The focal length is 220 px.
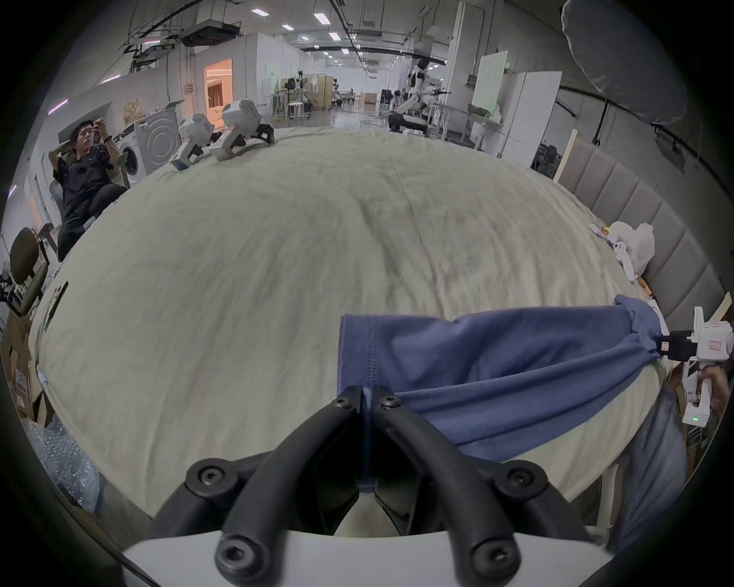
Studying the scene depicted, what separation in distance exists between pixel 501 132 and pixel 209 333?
4.16m

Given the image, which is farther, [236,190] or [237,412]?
[236,190]

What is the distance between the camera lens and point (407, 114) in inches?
115.96

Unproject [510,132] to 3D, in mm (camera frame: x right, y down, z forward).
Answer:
(2142, -2424, 2176)

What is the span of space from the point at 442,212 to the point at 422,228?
0.07 metres

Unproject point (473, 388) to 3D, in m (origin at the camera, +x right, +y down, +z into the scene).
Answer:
(0.069, 0.061, 0.122)

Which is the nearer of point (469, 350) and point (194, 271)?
point (469, 350)

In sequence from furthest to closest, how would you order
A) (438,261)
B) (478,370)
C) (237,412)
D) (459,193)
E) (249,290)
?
(459,193) → (438,261) → (249,290) → (478,370) → (237,412)

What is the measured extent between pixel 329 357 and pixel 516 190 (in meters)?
0.65

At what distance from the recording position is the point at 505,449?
0.11m

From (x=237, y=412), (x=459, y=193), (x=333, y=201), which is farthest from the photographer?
(x=459, y=193)

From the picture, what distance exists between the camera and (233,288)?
17.0 centimetres

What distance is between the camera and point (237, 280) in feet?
0.58

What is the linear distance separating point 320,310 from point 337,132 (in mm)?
758

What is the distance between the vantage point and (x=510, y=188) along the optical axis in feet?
1.55

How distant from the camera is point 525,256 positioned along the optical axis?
25.5cm

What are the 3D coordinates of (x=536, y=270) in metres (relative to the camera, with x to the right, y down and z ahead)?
(0.233, -0.032, 0.239)

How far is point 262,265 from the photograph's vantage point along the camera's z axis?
0.19 m

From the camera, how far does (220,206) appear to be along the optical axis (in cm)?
25.9

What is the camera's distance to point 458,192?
36.2 cm

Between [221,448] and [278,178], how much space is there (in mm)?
387

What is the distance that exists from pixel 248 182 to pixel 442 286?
0.36m

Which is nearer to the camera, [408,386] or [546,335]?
[408,386]
